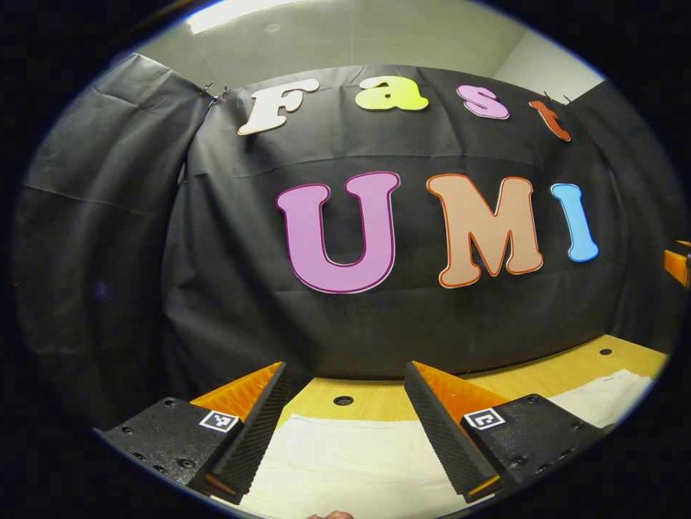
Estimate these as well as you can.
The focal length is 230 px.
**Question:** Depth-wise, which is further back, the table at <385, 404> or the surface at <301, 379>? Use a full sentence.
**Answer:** Depth comparison of the table at <385, 404> and the surface at <301, 379>: the farther is the surface at <301, 379>.

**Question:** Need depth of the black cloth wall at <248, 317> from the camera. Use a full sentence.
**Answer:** The distance from the camera to the black cloth wall at <248, 317> is 59.6 centimeters.

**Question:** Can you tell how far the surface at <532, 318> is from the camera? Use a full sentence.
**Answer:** The estimated depth of the surface at <532, 318> from the camera is 43.9 centimeters.

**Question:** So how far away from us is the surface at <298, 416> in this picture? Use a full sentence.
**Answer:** The surface at <298, 416> appears at a camera distance of 42.2 centimeters.

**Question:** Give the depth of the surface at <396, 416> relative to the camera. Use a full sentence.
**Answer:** The depth of the surface at <396, 416> is 39.8 centimeters.

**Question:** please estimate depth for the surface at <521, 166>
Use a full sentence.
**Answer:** The estimated depth of the surface at <521, 166> from the camera is 47.8 centimeters.

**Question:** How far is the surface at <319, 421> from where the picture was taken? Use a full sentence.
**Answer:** From the lens, the surface at <319, 421> is about 39.9 centimeters away.

